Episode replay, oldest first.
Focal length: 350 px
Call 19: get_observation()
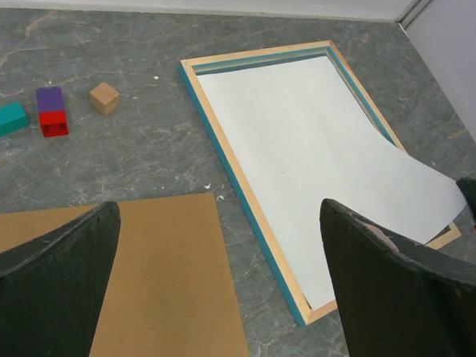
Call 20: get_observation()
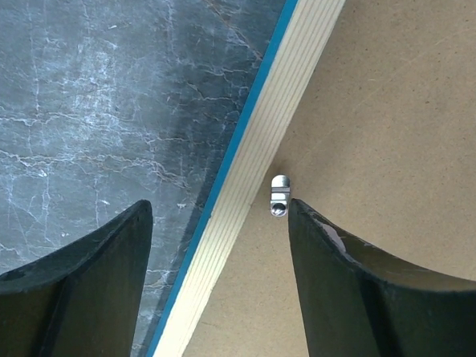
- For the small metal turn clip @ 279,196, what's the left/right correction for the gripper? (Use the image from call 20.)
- Something like 1.0 inches to the right.
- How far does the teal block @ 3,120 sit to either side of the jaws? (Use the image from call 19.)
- Roughly 10.8 inches to the left.
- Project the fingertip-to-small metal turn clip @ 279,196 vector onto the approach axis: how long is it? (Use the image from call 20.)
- About 0.2 inches.
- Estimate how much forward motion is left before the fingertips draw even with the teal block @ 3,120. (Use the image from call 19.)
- That'd be 9.5 inches.
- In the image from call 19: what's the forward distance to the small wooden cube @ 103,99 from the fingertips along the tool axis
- About 11.8 inches.
